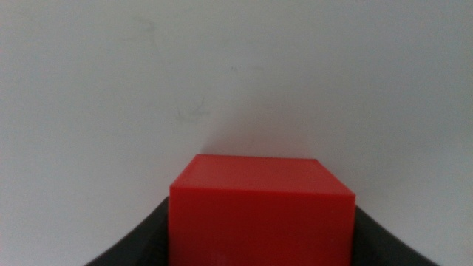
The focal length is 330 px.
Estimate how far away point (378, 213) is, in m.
0.15
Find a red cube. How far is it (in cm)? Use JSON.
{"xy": [261, 210], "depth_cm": 9.4}
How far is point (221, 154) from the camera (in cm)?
14.5
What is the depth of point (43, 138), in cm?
14.5
